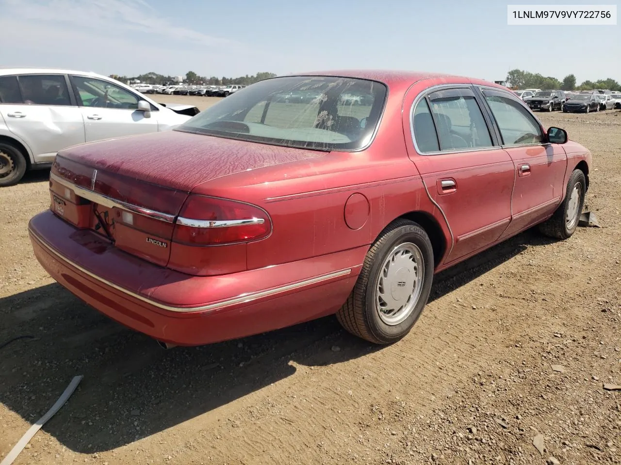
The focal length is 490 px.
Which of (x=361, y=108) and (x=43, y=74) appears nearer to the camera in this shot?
(x=361, y=108)

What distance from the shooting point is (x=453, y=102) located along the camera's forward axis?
3486 millimetres

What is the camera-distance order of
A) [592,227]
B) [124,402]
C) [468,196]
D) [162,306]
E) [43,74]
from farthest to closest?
[43,74], [592,227], [468,196], [124,402], [162,306]

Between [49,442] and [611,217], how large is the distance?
20.7ft

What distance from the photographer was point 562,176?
469 centimetres

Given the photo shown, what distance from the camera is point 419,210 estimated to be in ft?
9.66

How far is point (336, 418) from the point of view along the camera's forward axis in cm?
242

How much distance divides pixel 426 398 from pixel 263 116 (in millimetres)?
1947

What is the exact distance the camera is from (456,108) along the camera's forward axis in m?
3.52

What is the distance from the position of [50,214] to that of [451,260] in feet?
8.60

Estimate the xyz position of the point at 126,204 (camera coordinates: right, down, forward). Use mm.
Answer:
(-859, -130, 2293)

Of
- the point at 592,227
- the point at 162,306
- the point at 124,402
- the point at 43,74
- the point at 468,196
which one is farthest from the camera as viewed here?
the point at 43,74

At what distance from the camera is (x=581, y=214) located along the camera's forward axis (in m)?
5.72

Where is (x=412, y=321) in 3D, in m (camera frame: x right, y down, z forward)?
(0.66, 0.57, 3.16)

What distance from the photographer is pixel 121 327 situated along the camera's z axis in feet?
10.3

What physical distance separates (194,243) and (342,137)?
3.53ft

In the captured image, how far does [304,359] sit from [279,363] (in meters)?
0.15

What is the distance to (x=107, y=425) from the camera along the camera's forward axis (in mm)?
2328

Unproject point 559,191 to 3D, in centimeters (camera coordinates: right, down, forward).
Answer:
(238, -39, 468)

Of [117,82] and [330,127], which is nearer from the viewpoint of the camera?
[330,127]

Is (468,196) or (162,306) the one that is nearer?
(162,306)

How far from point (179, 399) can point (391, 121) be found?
75.7 inches

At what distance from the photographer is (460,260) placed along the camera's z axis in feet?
11.8
